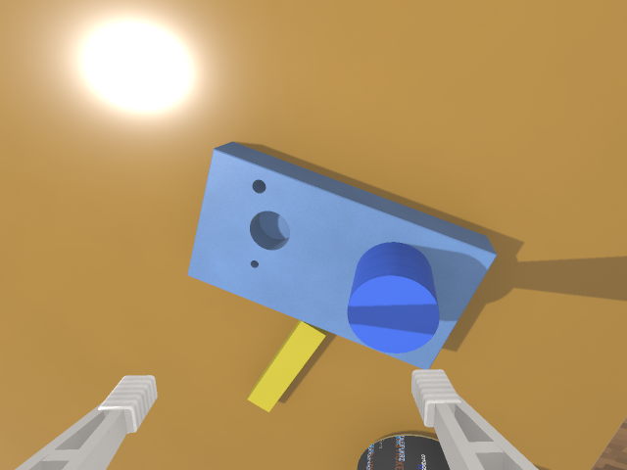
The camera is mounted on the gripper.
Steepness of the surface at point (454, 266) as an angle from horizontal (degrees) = 0
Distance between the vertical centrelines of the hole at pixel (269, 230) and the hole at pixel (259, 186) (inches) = 0.8
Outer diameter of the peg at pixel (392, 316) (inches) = 1.4
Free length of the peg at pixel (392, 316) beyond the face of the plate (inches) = 1.3
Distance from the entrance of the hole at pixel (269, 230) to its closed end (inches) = 0.5
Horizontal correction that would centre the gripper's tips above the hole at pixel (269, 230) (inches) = 1.3
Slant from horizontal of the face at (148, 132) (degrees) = 0
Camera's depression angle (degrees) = 65
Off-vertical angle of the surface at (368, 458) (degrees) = 0
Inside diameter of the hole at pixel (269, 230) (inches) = 0.8
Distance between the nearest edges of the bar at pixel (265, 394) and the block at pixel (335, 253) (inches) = 0.3
